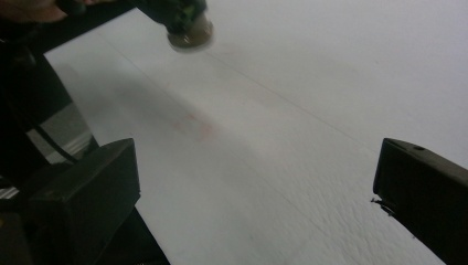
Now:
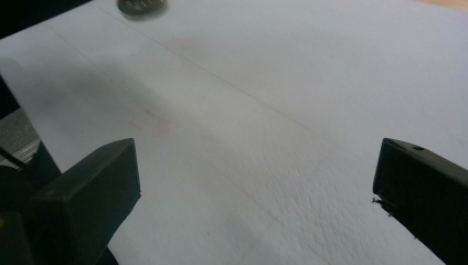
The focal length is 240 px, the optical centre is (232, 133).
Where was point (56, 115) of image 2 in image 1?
[108, 117]
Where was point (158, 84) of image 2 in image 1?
[200, 89]
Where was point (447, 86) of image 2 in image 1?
out of view
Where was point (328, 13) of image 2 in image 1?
[372, 17]
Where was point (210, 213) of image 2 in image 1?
[252, 218]
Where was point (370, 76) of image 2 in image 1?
[419, 84]
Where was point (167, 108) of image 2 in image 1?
[209, 113]
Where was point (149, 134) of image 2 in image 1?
[192, 138]
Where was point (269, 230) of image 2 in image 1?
[312, 239]
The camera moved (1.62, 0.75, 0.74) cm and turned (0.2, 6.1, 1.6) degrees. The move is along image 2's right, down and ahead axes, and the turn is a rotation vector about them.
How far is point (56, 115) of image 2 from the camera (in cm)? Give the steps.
Match in image 1: (108, 117)
Lens distortion: small
With the camera's turn undone = (108, 117) rotated by (-0.2, -6.1, -1.6) degrees = (73, 121)
Shift in x = 73 − 56 = 17 px
Pixels from centre = 73 − 232 = -159 px
Depth = (focal length × move right − pixels from centre × move ahead) ÷ shift = (240 × 1.62 − (-159) × 0.74) ÷ 17 = (388.8 − (-117.66)) ÷ 17 = 506.46 ÷ 17 = 29.8 cm
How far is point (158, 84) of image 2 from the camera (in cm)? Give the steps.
Match in image 1: (200, 89)
Lens distortion: small
With the camera's turn undone = (200, 89) rotated by (-0.2, -6.1, -1.6) degrees = (172, 90)
Shift in x = 172 − 158 = 14 px
Pixels from centre = 172 − 232 = -60 px
Depth = (focal length × move right − pixels from centre × move ahead) ÷ shift = (240 × 1.62 − (-60) × 0.74) ÷ 14 = (388.8 − (-44.4)) ÷ 14 = 433.2 ÷ 14 = 30.9 cm
